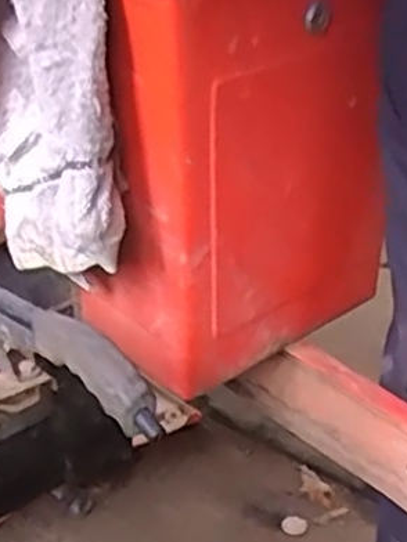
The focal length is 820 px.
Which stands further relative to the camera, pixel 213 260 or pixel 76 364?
pixel 213 260

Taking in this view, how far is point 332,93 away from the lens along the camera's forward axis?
2.239 feet

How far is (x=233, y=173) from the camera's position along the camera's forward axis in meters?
0.646

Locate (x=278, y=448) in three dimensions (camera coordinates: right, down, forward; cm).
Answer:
(11.9, 28.1, 127.7)

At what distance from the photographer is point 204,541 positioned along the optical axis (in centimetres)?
116.0

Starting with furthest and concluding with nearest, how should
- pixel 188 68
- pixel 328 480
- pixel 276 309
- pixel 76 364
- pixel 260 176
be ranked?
pixel 328 480, pixel 276 309, pixel 260 176, pixel 188 68, pixel 76 364

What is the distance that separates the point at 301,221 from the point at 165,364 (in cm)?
16.9

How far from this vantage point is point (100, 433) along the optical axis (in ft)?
3.271

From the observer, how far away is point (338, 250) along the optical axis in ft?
2.565

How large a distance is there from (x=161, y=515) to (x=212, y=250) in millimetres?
671

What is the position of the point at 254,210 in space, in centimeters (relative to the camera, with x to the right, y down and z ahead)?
(4.1, -4.7, 67.5)

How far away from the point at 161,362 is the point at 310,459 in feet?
2.039

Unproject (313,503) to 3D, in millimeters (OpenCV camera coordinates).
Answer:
(166, 351, 1204)

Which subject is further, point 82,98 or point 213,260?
point 213,260

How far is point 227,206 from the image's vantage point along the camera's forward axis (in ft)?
2.152

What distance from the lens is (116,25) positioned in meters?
0.594

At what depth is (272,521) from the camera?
3.885 feet

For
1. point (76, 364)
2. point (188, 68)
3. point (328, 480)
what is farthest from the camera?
point (328, 480)

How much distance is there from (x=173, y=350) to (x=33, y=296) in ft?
0.673

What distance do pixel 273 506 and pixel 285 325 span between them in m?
0.526

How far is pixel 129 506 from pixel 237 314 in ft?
2.068

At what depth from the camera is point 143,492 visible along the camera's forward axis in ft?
4.121
